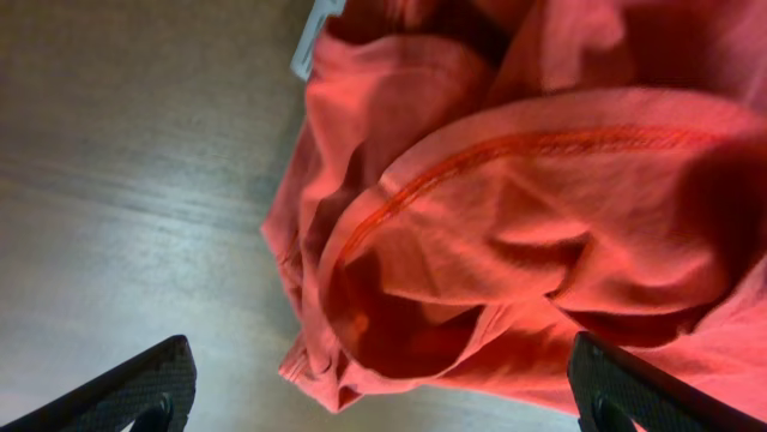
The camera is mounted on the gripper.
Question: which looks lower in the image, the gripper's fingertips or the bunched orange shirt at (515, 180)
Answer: The gripper's fingertips.

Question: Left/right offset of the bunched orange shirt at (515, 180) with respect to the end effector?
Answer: 3.7 centimetres right.

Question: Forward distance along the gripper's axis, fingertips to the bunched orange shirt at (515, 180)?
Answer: 2.9 centimetres.

